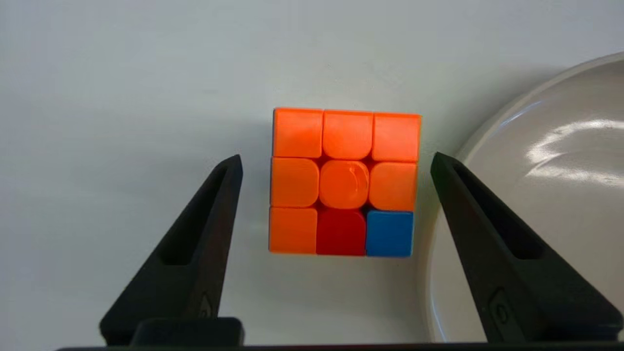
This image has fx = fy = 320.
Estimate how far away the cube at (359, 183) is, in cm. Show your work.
Physical size ≈ 5.7 cm
Edge pixels: (270, 179), (416, 187)
Size in the image = sqrt((416 - 270)^2 + (187 - 179)^2) = 146 px
Distance = focal length * physical size / size in the image = 320 * 5.7 / 146 = 12.5 cm
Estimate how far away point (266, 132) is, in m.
0.174
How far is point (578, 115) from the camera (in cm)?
17.1
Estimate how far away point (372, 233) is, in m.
0.123
